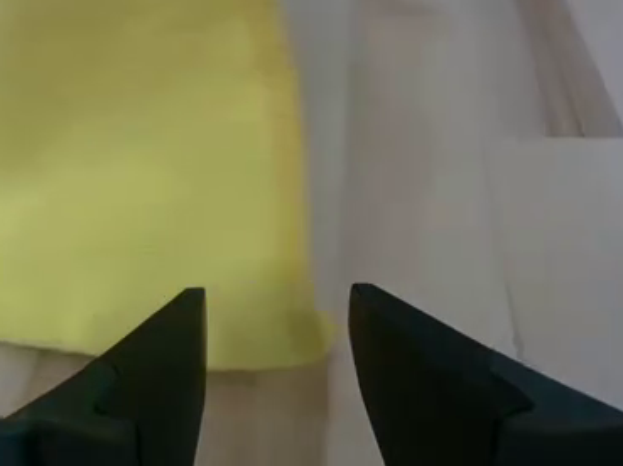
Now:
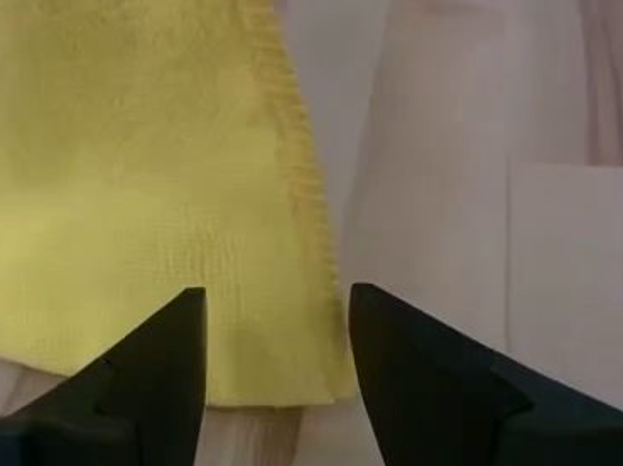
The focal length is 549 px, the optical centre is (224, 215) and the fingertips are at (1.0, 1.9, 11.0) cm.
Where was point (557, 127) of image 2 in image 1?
[517, 109]
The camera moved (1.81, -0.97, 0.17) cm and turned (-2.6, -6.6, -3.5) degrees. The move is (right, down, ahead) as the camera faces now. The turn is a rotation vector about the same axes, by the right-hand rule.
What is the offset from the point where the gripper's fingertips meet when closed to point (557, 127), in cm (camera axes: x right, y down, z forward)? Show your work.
In image 1: (517, 109)
Lens distortion: small
Corrected for the turn = (517, 109) rotated by (2.6, 6.6, 3.5) degrees = (615, 96)
Shift in x = 615 - 557 = 58 px
Pixels from centre = 615 - 224 = 391 px
Depth = (focal length * move right - pixels from centre * move ahead) / shift = (549 * 1.81 - 391 * 0.17) / 58 = (993.69 - 66.47) / 58 = 927.22 / 58 = 16.0 cm
Right of the camera = (x - centre x) * depth / focal length = (557 - 224) * 16.0 / 549 = 9.7 cm
Down from the camera = (y - centre y) * depth / focal length = (127 - 215) * 16.0 / 549 = -2.6 cm
From the fingertips = (right, down, depth) - fingertips = (9.7, -2.6, 16.0) - (1.0, 1.9, 11.0) = (8.7, -4.5, 5.0) cm
Would closing now pinch that exact spot? no
